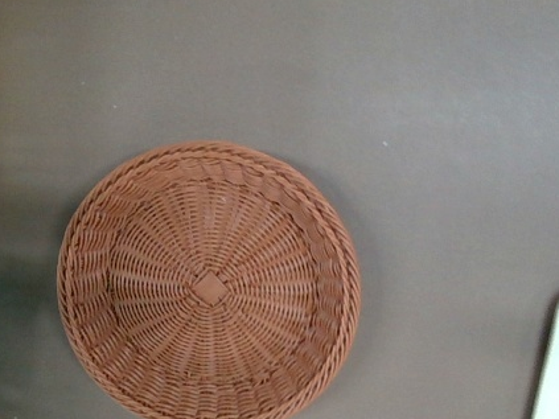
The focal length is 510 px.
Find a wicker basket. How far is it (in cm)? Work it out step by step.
Location: (209, 284)
Endpoints: (58, 288), (360, 288)
Span in pixels = 360 - 58 = 302 px
Actual span ~ 29.0 cm
Distance from the camera = focal length * actual span / span in pixels = 510 * 29.0 / 302 = 49.0 cm
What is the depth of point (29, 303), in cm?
56.8
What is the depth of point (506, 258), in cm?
51.0
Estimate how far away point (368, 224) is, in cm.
51.4
